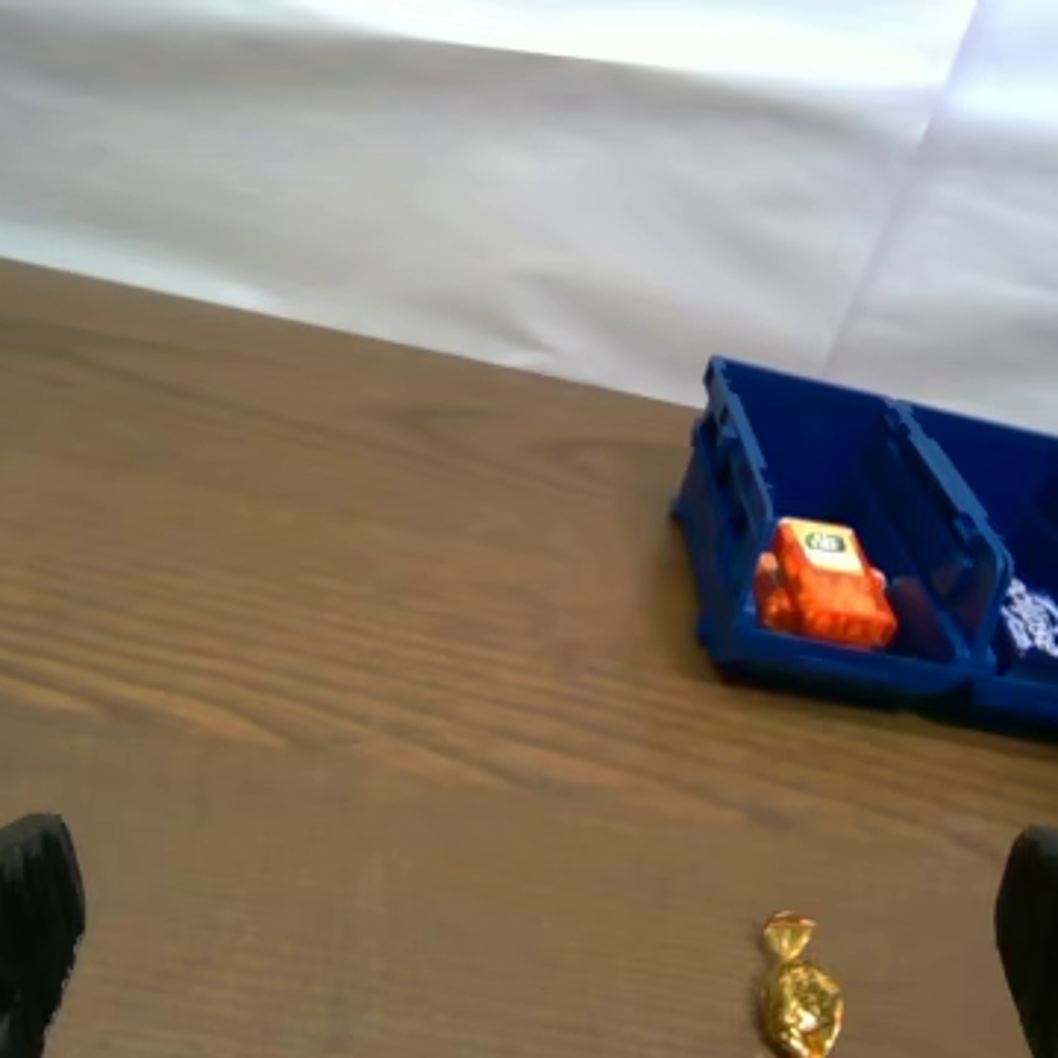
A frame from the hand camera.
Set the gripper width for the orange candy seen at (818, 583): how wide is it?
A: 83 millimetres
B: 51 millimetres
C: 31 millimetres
B

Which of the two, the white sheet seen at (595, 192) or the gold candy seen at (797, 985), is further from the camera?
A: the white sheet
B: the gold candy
A

